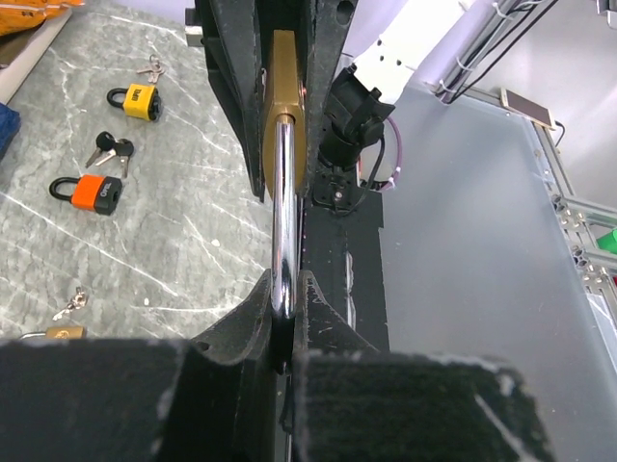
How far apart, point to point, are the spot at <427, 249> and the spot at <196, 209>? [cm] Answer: About 33.9 centimeters, straight-line.
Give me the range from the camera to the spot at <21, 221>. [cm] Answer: Maybe 41.1 centimeters.
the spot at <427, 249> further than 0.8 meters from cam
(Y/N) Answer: N
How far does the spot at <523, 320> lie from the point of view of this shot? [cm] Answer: Depth: 55.7 centimeters.
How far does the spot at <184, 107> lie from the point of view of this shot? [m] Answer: 0.566 meters or so.
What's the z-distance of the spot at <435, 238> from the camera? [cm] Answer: I'd say 58.4 centimeters.
